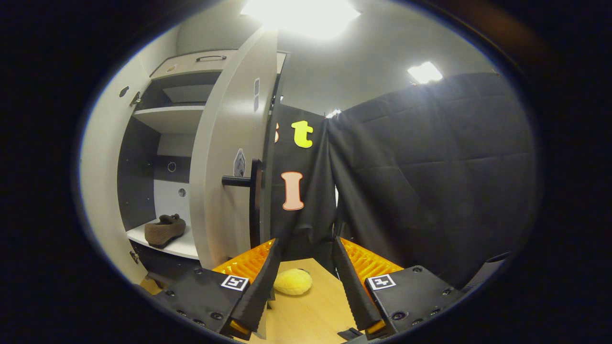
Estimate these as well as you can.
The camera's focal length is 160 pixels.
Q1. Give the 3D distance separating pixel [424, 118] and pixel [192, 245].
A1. 1165 millimetres

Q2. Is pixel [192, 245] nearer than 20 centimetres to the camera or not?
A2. no

